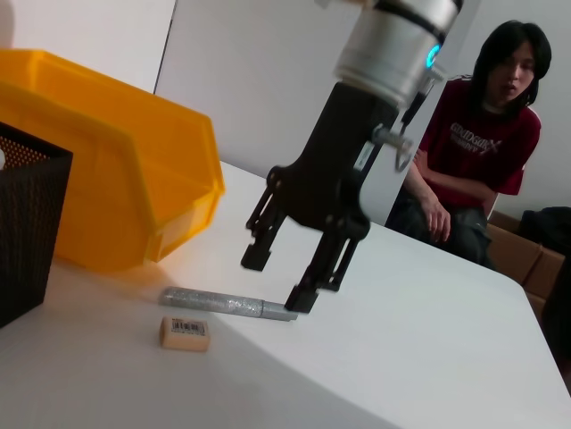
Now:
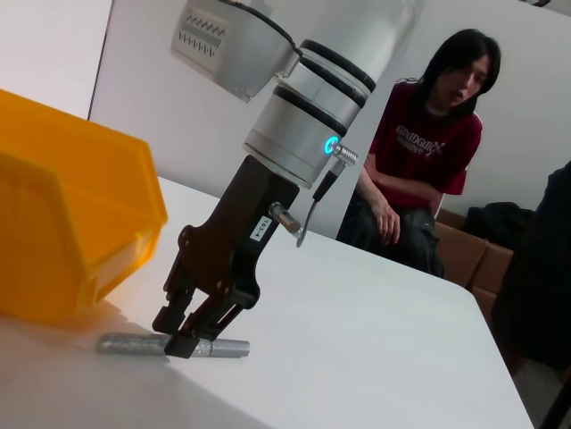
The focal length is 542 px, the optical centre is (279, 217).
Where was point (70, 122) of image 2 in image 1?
[140, 96]
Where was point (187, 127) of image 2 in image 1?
[244, 112]
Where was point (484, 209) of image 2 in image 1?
[540, 213]
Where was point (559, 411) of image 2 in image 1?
out of view
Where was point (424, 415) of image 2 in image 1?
[465, 387]
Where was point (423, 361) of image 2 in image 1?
[467, 341]
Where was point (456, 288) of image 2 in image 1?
[507, 280]
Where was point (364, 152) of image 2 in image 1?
[416, 140]
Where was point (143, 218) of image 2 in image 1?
[202, 188]
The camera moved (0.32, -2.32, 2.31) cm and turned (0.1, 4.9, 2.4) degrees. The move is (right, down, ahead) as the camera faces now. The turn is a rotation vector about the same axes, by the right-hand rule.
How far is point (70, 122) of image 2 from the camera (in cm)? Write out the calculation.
In image 1: (140, 96)
Lens distortion: small
With the camera's turn undone = (140, 96) rotated by (-0.1, -4.9, -2.4) degrees = (84, 101)
Shift in y = 101 - 122 = -21 px
Pixels from centre = 101 - 217 = -116 px
Depth = (focal length * move down - pixels from centre * move ahead) / shift = (542 * (-2.32) - (-116) * 2.31) / (-21) = (-1257.44 - (-267.96)) / (-21) = -989.48 / (-21) = 47.1 cm
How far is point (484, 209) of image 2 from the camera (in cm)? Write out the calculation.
In image 1: (540, 213)
Lens distortion: small
With the camera's turn undone = (540, 213) rotated by (-0.1, -4.9, -2.4) degrees = (485, 204)
Shift in y = 204 - 209 = -5 px, too small to triangulate
Depth by eye ≈ 274.7 cm
